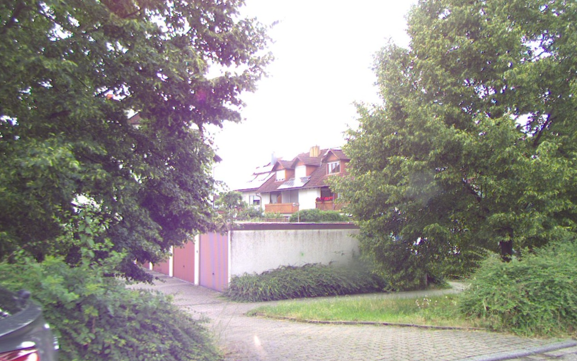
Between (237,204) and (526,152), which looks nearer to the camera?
(526,152)

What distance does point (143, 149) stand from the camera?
7050 millimetres

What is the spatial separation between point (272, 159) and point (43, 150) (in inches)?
2068

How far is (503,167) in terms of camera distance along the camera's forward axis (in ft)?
33.3

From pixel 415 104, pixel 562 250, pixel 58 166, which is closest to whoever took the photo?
pixel 58 166

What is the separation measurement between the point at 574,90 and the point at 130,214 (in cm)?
884

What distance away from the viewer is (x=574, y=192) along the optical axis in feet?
33.7

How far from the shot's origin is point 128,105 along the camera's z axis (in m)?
5.34

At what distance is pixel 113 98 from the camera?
547 centimetres

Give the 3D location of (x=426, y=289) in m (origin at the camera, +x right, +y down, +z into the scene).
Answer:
(4.66, 3.61, 15.92)

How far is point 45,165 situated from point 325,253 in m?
14.5

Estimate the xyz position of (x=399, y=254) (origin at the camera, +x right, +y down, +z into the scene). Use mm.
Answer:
(3129, 2049, 13231)

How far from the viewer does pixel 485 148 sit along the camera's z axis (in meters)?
10.5

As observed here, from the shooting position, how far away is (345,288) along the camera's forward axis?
54.7ft

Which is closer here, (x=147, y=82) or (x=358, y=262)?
(x=147, y=82)

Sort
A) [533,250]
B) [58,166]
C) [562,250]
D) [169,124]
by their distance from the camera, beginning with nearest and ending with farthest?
[58,166] < [169,124] < [562,250] < [533,250]

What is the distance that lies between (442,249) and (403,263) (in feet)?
4.11

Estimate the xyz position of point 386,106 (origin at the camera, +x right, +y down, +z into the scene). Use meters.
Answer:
(2.40, -1.77, 11.71)

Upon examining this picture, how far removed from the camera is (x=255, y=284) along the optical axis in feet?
48.1

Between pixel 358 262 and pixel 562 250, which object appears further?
pixel 358 262

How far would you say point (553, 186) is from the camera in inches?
404

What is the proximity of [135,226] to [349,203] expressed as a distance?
8029 millimetres

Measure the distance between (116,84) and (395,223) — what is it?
873 centimetres
